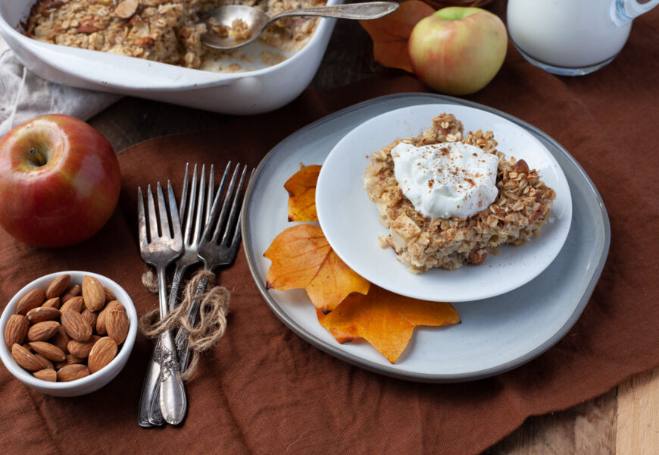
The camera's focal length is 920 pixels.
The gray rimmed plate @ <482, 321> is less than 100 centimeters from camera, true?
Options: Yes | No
Yes
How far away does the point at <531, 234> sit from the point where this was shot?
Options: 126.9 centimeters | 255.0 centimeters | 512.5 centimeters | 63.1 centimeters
63.1 centimeters
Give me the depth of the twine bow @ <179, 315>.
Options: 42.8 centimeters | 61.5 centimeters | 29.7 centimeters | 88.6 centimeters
61.5 centimeters
